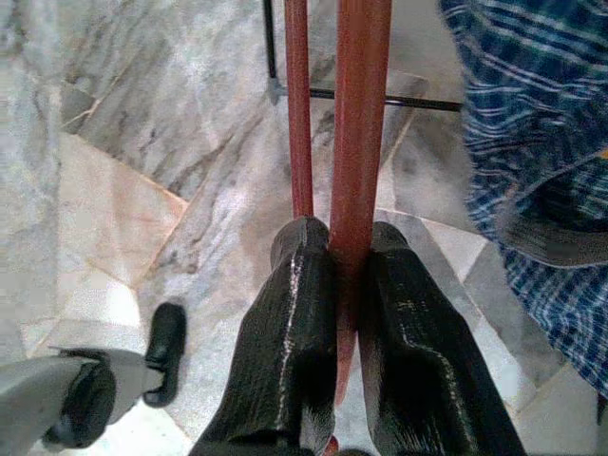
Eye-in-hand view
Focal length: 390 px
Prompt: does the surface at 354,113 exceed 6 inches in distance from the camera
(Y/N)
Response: N

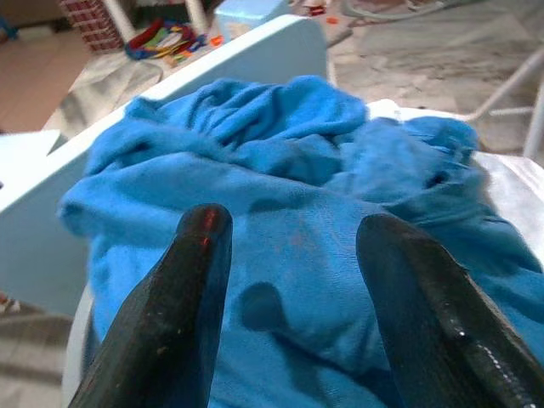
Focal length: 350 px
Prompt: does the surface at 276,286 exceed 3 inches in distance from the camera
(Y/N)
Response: Y

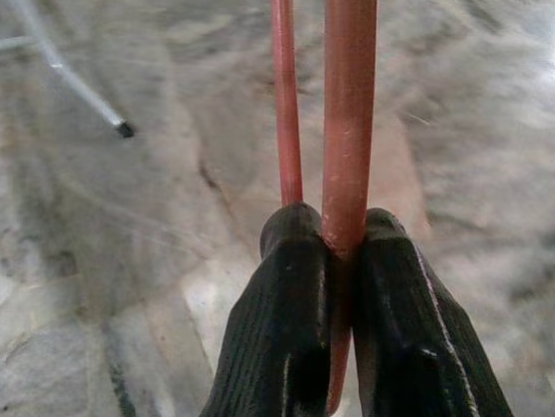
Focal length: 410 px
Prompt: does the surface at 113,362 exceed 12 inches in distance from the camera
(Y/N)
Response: Y

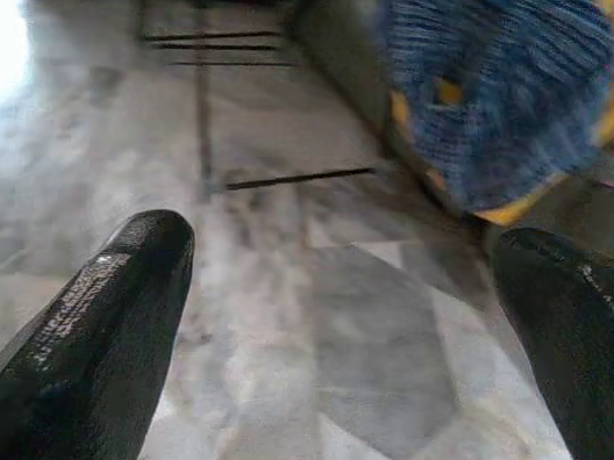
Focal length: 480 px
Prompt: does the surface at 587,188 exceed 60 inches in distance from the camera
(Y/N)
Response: N

